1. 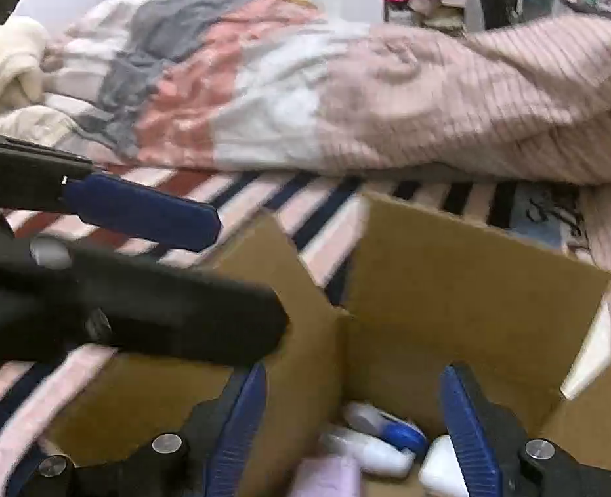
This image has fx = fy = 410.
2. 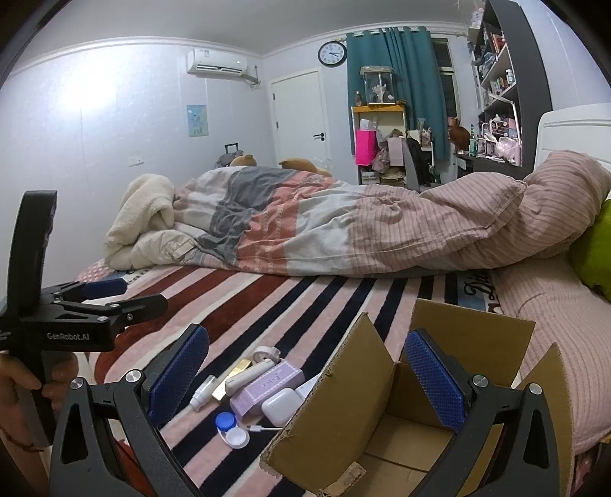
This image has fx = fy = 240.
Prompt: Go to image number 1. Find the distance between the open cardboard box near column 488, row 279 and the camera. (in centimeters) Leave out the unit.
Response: 17.8

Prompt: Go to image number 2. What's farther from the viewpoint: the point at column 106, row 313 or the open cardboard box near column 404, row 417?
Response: open cardboard box near column 404, row 417

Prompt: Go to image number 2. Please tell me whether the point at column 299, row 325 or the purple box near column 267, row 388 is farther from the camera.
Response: point at column 299, row 325

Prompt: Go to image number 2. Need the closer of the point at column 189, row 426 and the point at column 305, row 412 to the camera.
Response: point at column 305, row 412

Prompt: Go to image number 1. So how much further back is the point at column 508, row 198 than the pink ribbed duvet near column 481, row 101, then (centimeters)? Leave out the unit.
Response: 9.1

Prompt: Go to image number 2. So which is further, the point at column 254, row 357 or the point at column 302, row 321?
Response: point at column 302, row 321

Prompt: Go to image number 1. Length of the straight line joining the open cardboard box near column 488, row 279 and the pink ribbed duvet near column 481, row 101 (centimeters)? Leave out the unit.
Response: 31.4

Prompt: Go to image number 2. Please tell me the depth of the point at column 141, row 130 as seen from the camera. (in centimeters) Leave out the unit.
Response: 164.2

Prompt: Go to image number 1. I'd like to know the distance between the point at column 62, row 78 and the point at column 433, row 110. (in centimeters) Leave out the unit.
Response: 73.4

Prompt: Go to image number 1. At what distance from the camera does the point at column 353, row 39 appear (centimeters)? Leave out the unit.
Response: 59.5

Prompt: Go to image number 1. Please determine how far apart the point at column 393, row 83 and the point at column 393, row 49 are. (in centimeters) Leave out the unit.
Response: 12.6

